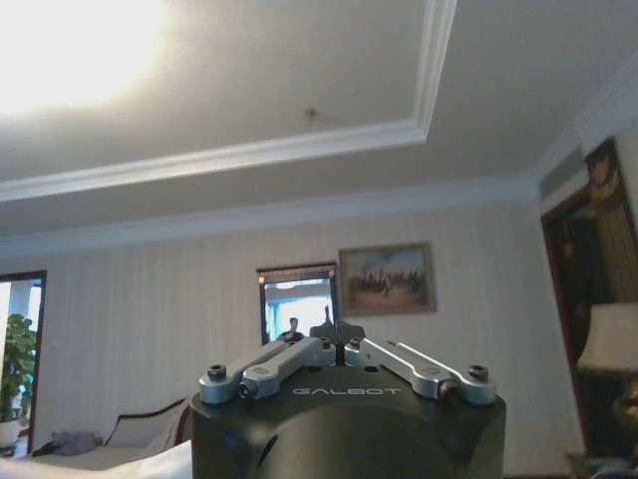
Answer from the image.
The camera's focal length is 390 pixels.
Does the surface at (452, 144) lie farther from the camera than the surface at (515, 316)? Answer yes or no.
no
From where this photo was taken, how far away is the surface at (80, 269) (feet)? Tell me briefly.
Roughly 13.2 feet from the viewpoint.
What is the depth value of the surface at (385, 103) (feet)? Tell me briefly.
The surface at (385, 103) sits about 7.9 feet away.
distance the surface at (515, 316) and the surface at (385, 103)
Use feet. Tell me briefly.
About 6.9 feet, straight-line.
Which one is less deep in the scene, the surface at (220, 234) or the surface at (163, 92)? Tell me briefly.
Going with the surface at (163, 92).
